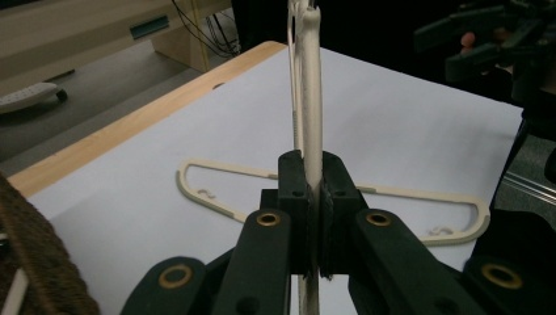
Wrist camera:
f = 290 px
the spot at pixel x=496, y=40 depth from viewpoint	298 millimetres.
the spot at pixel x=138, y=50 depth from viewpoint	2063 millimetres.
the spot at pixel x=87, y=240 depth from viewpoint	345 millimetres.
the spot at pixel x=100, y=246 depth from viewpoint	340 millimetres.
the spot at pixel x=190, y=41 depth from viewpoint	1718 millimetres.
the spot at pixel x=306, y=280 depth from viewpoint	87 millimetres.
